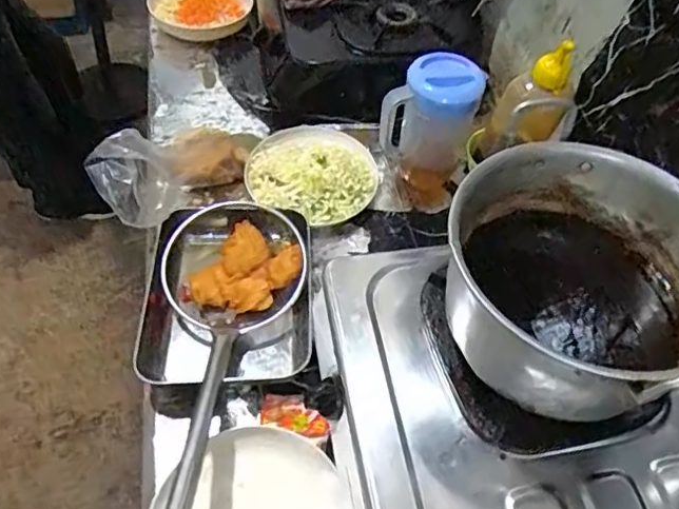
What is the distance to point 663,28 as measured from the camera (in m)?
0.65

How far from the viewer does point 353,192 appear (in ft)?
2.82

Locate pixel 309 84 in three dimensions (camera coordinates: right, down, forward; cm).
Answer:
(-4.9, -27.8, 95.8)

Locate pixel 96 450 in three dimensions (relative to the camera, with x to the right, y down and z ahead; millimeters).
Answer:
(-606, 489, 1514)

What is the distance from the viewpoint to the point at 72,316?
1.72 meters

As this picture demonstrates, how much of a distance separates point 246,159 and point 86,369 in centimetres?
102.2

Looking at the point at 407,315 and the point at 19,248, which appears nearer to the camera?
the point at 407,315

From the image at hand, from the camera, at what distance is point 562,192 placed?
576 mm

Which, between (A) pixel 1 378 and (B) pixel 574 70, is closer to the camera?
(B) pixel 574 70

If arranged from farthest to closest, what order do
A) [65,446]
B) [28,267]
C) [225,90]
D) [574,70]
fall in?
[28,267] > [65,446] > [225,90] > [574,70]

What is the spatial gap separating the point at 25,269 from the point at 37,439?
52.2 cm

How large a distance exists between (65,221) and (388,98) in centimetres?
146.6

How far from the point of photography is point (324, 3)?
3.273 ft

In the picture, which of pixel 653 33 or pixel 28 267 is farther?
pixel 28 267

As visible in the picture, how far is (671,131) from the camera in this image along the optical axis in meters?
0.67

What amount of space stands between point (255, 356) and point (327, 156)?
0.34 metres

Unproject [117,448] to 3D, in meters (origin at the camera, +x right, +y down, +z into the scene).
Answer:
(-0.554, 0.484, 1.513)

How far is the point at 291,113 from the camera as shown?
3.293 feet

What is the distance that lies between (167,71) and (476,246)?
28.43 inches

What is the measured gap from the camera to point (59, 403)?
1.59m

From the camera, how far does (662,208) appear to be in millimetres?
535

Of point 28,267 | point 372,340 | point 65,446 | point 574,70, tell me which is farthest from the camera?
point 28,267

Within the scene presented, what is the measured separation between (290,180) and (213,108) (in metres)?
0.24
